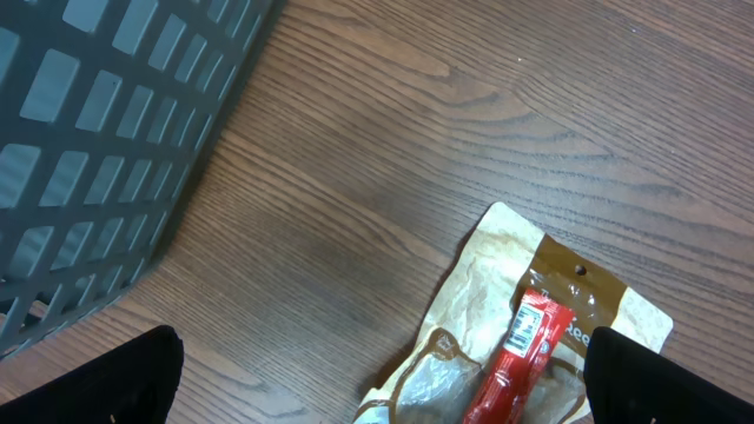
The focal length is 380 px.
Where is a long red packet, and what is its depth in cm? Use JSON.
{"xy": [543, 316], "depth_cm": 26.0}
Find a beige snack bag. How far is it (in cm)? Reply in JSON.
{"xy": [514, 259], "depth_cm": 27.9}
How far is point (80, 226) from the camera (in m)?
0.182
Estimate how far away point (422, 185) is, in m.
0.288
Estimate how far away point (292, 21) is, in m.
0.294
